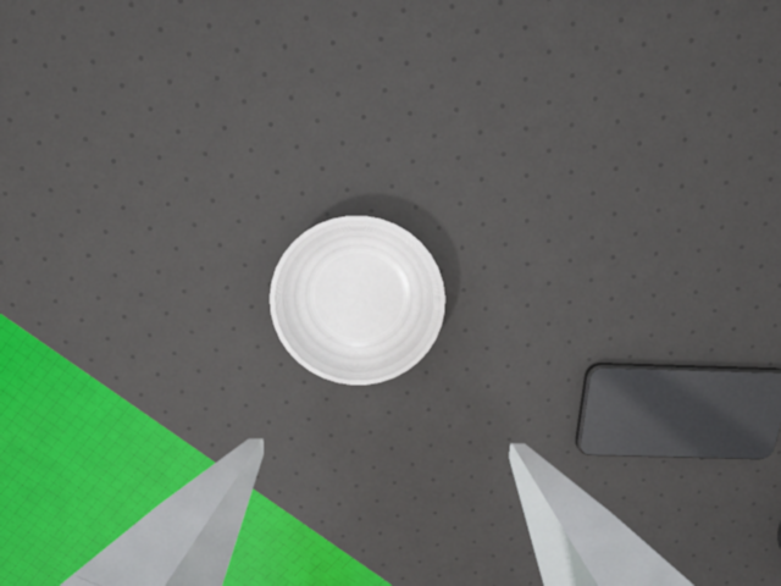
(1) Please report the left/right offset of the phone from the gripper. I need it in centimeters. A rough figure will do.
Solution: 22 centimeters to the right
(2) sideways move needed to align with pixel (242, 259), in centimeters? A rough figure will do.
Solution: 11 centimeters to the left
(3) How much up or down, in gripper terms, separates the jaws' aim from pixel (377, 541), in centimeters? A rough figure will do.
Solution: 25 centimeters down
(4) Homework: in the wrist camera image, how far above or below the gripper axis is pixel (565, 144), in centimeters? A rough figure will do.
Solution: 7 centimeters up
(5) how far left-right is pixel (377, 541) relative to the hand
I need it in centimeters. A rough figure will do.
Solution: 1 centimeter to the left
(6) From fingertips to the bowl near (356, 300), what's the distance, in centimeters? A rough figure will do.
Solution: approx. 25 centimeters
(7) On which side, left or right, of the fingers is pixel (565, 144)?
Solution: right
